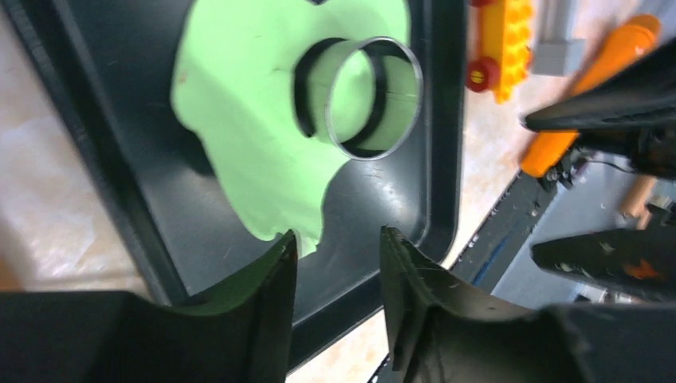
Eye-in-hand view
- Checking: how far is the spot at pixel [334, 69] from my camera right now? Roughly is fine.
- That's 0.18 meters.
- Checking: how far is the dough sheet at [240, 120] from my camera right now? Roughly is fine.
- That's 0.19 meters.
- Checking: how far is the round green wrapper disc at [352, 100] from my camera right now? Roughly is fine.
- That's 0.23 meters.
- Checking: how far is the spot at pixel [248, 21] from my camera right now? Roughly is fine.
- That's 0.17 meters.
